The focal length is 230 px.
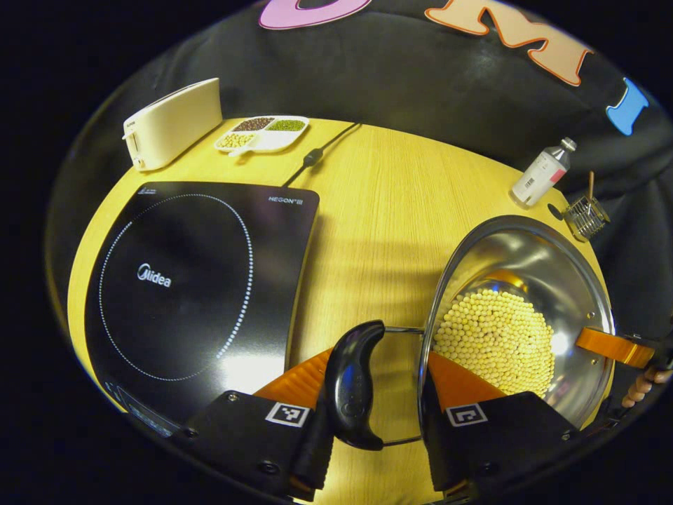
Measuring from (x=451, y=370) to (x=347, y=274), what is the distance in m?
0.140

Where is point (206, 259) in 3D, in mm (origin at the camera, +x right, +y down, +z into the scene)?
(-107, 5, 160)

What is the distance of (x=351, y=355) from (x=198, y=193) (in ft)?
0.741

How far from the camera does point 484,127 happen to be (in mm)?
337

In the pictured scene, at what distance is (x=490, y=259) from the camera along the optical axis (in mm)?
163

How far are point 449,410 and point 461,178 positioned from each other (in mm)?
392

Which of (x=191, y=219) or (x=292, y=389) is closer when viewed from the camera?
(x=292, y=389)

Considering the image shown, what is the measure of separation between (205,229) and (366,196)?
193mm

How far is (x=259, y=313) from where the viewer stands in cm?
14.2

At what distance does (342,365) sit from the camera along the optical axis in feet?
0.319

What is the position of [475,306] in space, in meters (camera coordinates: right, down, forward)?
(0.129, 0.059, 0.176)

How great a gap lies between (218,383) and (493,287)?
0.260 m

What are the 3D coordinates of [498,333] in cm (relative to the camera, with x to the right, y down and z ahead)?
(15.0, 9.0, 15.9)

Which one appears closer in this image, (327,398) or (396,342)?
(327,398)

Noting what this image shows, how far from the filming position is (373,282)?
21.2 centimetres

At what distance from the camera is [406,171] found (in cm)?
31.9

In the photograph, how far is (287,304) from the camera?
0.148 metres

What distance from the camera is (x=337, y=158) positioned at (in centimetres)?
31.9

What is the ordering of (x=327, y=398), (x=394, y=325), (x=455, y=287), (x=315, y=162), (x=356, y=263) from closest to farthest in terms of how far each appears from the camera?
(x=327, y=398) → (x=455, y=287) → (x=394, y=325) → (x=356, y=263) → (x=315, y=162)

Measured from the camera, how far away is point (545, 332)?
0.512ft

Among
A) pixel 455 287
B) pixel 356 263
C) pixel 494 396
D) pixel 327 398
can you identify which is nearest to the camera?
pixel 494 396

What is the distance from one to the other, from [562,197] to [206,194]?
79.6 centimetres

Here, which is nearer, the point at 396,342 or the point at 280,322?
the point at 280,322
